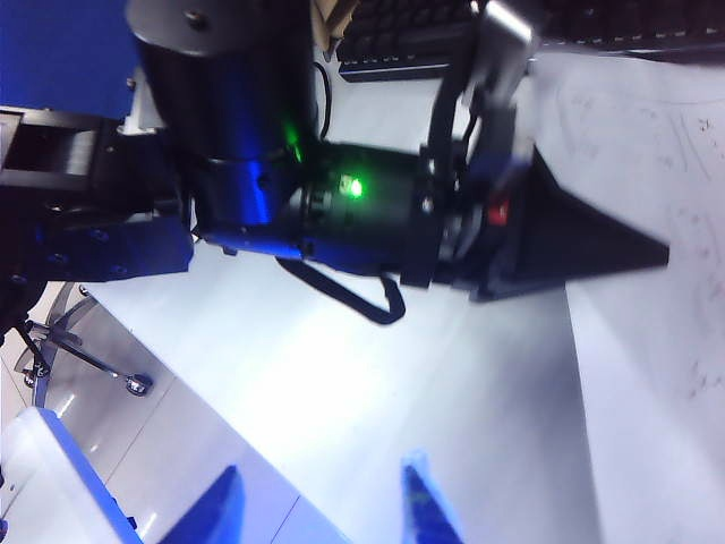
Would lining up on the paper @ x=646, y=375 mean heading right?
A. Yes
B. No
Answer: A
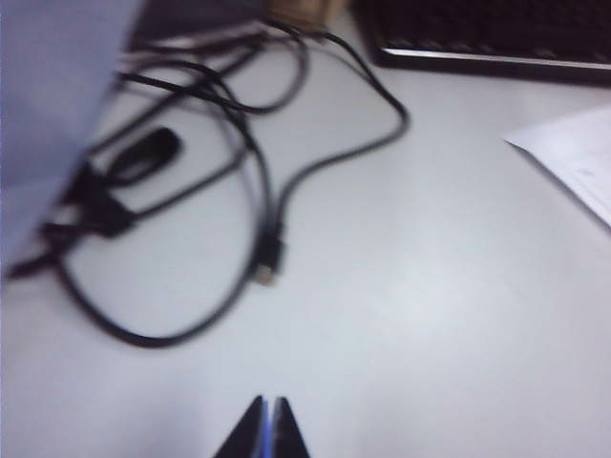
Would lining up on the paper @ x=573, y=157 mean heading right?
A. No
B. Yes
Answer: B
